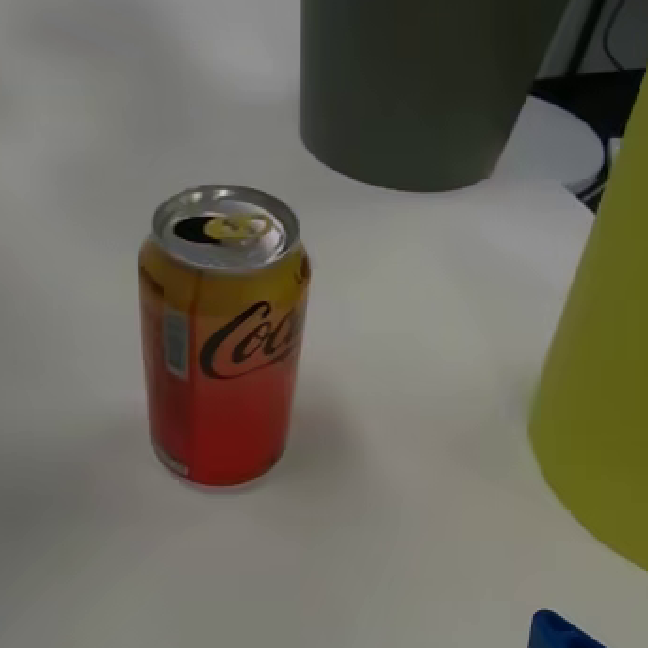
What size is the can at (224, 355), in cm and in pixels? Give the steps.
Actual size ≈ 12.8 cm
Edges: (224, 187), (224, 485)
Size in pixels = 485 - 187 = 298 px
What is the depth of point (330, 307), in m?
0.44
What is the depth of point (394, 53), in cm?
46.2
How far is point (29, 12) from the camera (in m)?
0.69
